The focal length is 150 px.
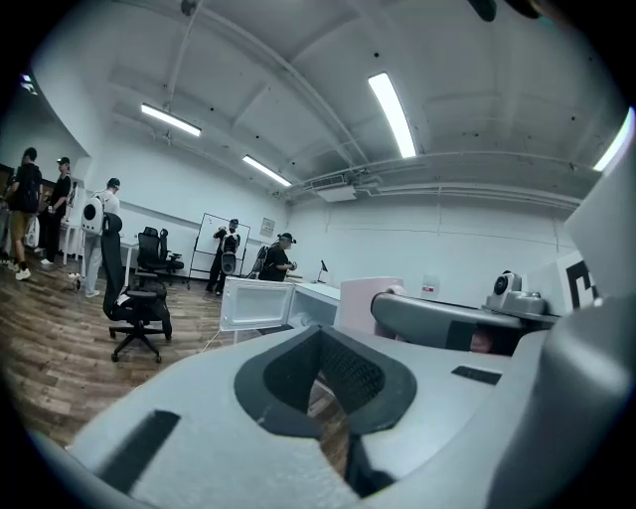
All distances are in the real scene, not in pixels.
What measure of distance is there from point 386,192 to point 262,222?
142.84 inches

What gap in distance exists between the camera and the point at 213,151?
2.77 meters

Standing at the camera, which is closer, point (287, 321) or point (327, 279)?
point (287, 321)

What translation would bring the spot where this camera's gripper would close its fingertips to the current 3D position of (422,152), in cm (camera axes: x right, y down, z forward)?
(155.9, -156.0, 161.7)

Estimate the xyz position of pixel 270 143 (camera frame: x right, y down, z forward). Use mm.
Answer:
(-1064, -2465, 2859)

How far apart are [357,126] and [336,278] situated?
3173 millimetres

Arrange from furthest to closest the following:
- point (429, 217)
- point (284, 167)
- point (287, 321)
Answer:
point (284, 167), point (429, 217), point (287, 321)

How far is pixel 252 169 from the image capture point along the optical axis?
3.60 metres

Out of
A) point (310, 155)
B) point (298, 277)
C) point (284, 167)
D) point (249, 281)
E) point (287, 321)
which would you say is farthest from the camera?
point (298, 277)

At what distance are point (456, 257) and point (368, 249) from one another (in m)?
1.75

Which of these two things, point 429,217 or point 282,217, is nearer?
point 429,217

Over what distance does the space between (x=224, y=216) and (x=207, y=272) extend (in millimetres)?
1584

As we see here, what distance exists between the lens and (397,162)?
2508 millimetres

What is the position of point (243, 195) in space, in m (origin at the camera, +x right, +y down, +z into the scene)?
(-2.176, -1.696, 3.991)

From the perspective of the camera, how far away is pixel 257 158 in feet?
9.82

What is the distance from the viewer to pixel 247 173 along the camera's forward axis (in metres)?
3.56

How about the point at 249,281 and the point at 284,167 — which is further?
the point at 284,167

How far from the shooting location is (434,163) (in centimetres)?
216.4

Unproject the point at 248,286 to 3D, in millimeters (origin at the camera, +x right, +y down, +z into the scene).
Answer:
(-319, 156, 647)

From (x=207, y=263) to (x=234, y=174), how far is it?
257.3 centimetres

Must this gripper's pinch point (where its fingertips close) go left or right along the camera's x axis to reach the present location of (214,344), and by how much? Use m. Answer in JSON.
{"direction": "left", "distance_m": 1.198}

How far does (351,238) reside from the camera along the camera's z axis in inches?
139.60

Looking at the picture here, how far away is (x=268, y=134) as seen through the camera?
2588 millimetres

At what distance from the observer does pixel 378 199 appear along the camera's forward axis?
10.818 ft

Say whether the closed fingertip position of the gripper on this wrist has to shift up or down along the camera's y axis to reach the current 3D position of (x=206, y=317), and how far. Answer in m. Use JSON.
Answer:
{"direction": "down", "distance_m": 0.927}

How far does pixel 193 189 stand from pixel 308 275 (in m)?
3.80

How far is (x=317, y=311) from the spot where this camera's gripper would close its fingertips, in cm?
93.8
